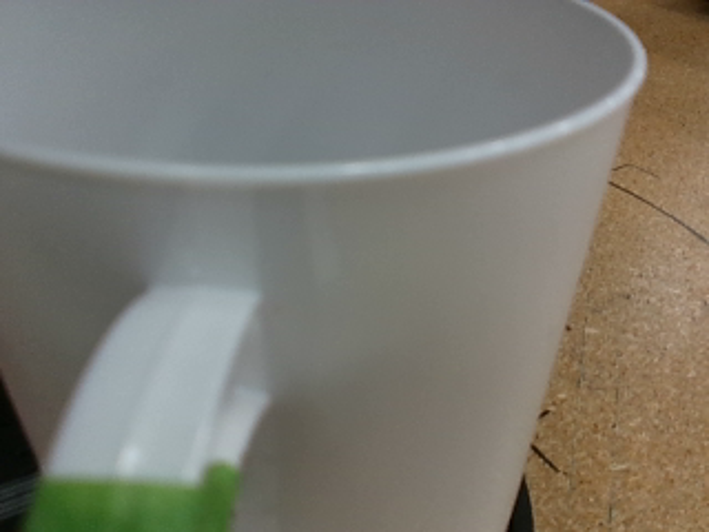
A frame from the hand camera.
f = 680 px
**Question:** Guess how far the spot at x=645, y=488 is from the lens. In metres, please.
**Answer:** 0.19 metres

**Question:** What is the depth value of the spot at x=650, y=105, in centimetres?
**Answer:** 41 centimetres

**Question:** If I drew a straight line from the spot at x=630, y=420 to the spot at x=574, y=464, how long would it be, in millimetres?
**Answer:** 27 millimetres

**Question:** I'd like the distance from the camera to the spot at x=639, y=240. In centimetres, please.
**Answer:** 29 centimetres

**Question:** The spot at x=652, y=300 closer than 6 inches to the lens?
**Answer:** no

